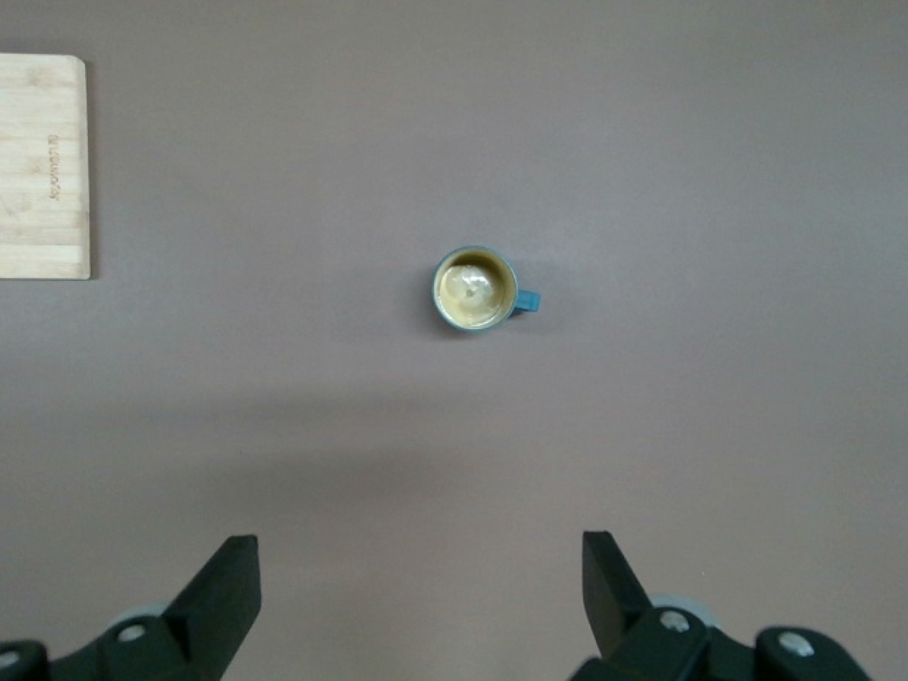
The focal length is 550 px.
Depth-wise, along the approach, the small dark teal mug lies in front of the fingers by 43.7 centimetres.
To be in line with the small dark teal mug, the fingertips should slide 3.5 centimetres right.
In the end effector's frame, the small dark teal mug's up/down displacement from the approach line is 6.5 centimetres up.
